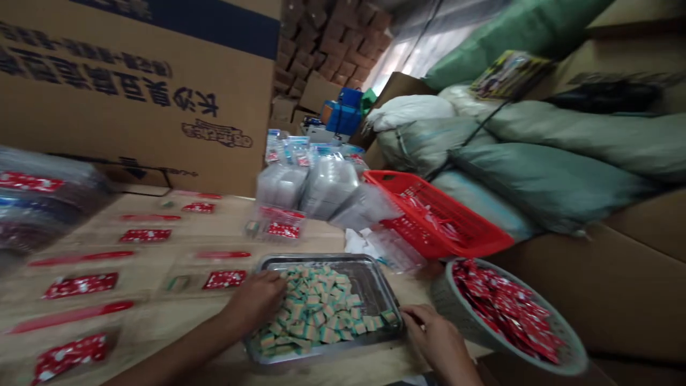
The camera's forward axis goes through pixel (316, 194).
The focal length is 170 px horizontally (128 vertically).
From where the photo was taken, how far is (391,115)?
1.072 meters

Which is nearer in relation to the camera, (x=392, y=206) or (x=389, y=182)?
(x=392, y=206)

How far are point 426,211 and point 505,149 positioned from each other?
1.323 ft

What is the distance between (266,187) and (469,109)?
108.7 centimetres

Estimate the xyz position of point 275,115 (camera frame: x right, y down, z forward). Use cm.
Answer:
(-64.1, -164.5, 267.5)

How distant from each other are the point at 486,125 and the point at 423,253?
0.751m

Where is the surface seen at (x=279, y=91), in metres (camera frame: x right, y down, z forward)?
(-0.582, -2.156, 2.703)

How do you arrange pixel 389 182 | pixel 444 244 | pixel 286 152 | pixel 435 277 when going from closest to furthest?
pixel 444 244 < pixel 435 277 < pixel 286 152 < pixel 389 182

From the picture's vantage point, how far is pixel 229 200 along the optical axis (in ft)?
1.697

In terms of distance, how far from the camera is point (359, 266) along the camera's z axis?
0.445 m

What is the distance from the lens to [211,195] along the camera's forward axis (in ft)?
1.753

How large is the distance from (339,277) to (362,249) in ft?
0.419

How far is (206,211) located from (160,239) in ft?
0.394

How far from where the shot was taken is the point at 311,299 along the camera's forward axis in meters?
0.321

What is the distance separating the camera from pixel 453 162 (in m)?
0.719

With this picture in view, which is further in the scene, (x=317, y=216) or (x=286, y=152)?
(x=286, y=152)

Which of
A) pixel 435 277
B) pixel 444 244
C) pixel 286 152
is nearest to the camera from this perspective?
pixel 444 244

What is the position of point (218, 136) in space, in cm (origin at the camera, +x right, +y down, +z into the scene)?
(-21.4, -16.8, 37.4)

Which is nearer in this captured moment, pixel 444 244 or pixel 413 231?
pixel 444 244

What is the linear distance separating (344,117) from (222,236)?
61.91 inches

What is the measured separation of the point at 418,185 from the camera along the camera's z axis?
0.793 m

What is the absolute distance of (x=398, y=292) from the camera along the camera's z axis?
399 millimetres

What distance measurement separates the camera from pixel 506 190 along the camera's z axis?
22.35 inches
